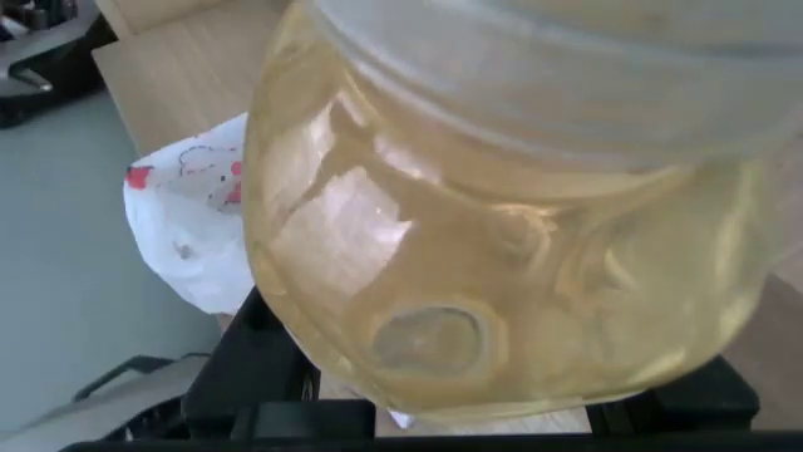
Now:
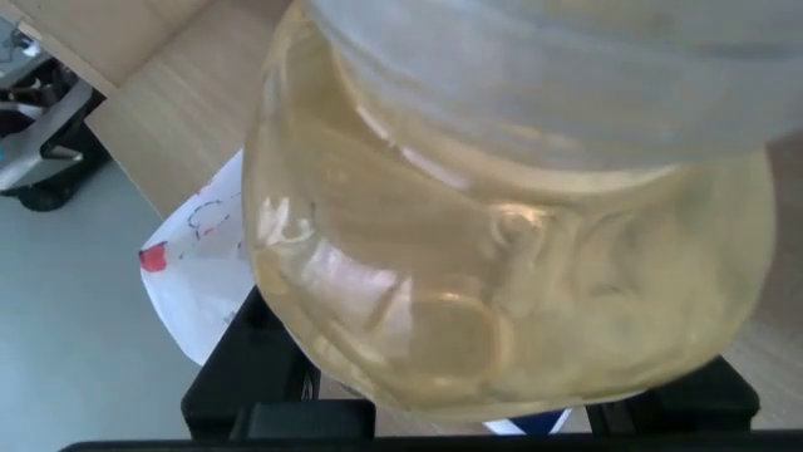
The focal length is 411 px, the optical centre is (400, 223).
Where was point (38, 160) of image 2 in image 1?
[3, 77]
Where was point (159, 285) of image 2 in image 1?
[137, 200]
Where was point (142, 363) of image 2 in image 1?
[43, 309]
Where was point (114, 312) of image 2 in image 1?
[31, 249]
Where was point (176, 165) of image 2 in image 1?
[171, 115]
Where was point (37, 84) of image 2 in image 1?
[30, 5]
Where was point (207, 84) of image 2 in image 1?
[220, 58]
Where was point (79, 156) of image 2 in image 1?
[48, 86]
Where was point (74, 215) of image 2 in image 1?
[21, 142]
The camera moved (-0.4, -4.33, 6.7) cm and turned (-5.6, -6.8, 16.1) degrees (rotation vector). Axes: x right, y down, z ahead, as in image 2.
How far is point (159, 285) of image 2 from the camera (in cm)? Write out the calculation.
Same point in image 1: (137, 200)
Lens distortion: small
With the camera's turn undone = (137, 200) rotated by (5.6, 6.8, -16.1) degrees = (199, 226)
Parallax in y = 226 - 285 = -59 px
Pixels from centre = 226 - 223 = 3 px
Depth = (focal length * move down - pixels from centre * move ahead) / parallax = (411 * (-4.33) - 3 * 6.7) / (-59) = (-1779.63 - 20.1) / (-59) = -1799.73 / (-59) = 30.5 cm
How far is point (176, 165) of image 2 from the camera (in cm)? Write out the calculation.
Same point in image 1: (171, 115)
Lens distortion: small
With the camera's turn undone = (171, 115) rotated by (5.6, 6.8, -16.1) degrees = (201, 139)
Parallax in y = 139 - 165 = -26 px
Pixels from centre = 139 - 223 = -84 px
Depth = (focal length * move down - pixels from centre * move ahead) / parallax = (411 * (-4.33) - (-84) * 6.7) / (-26) = (-1779.63 - (-562.8)) / (-26) = -1216.83 / (-26) = 46.8 cm
